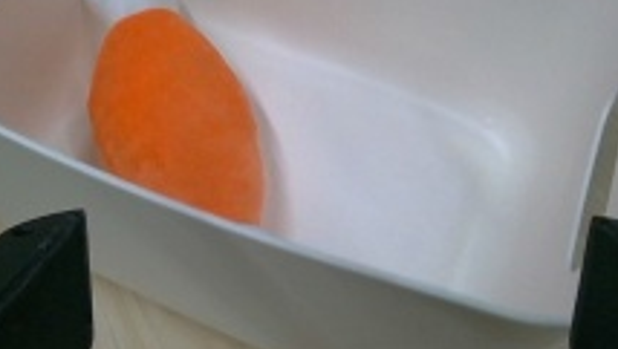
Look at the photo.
I need to know: is the surface at (x=116, y=272) nearer the camera than the surface at (x=541, y=53) is? Yes or no?
Answer: yes
Going by depth from the camera, is the surface at (x=244, y=76) the nearer one relative to the surface at (x=417, y=318)? Yes or no?
Answer: no
the depth at the surface at (x=223, y=341)? Use a full sentence.
Answer: The surface at (x=223, y=341) lies at roughly 0.283 meters from the camera.
how far away is the surface at (x=41, y=318) from the camera in this shot
Use a full sentence.
Answer: The scene depth at the surface at (x=41, y=318) is 0.075 meters.
distance camera the surface at (x=76, y=4)
Use a full sentence.
Answer: Measured from the camera, the surface at (x=76, y=4) is 0.314 meters away.
How far would I have to move to get from the surface at (x=223, y=341) to the surface at (x=116, y=272) in a straight line? Use a full sentence.
Answer: The segment joining the surface at (x=223, y=341) and the surface at (x=116, y=272) has a length of 0.066 meters.
